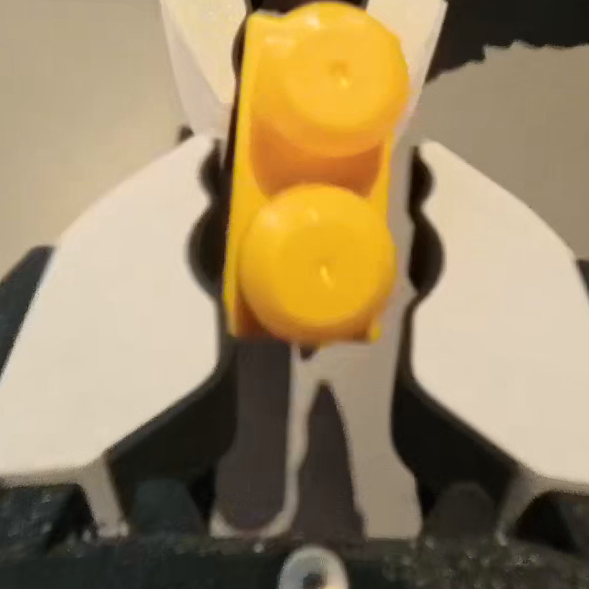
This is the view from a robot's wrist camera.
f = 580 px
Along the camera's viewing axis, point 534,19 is 36.1 centimeters out.
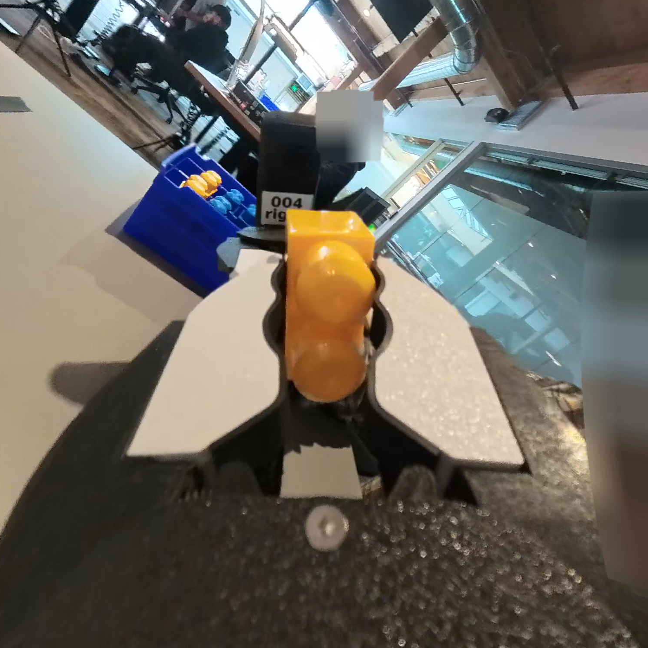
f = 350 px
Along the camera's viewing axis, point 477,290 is 295.6 centimeters out.
